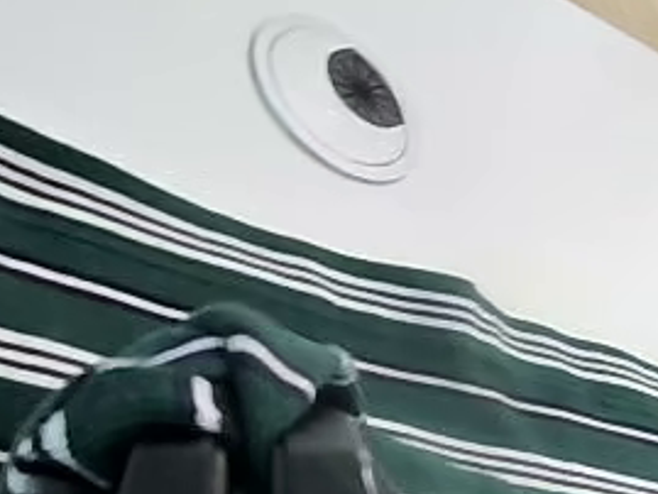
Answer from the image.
farther of the spot at <333, 294> and the spot at <59, 468>: spot at <333, 294>
range the spot at <333, 294> to the spot at <324, 262> (m): 0.01
depth offset the spot at <434, 162> relative to the spot at <497, 348> (m): 0.05
camera depth of the spot at <324, 262> (m): 0.19
distance the spot at <434, 162> to the spot at <451, 348> (m): 0.08
the spot at <451, 348> z distance from camera (m): 0.20
